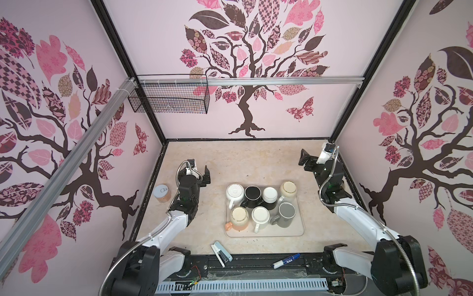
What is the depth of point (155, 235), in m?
0.476
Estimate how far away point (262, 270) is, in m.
0.742
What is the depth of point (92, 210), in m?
0.676
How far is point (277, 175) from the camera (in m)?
1.054
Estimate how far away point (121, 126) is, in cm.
83.7
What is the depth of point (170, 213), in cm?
58.8
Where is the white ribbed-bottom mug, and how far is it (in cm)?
(235, 193), 88.0 cm
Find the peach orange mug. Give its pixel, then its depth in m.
(239, 215), 0.801 m
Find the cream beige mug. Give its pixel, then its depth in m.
(288, 189), 0.889 m
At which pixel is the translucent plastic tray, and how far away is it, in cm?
(296, 228), 85.5 cm
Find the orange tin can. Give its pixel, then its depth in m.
(161, 192), 0.919 m
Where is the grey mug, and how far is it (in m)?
(287, 211), 0.792 m
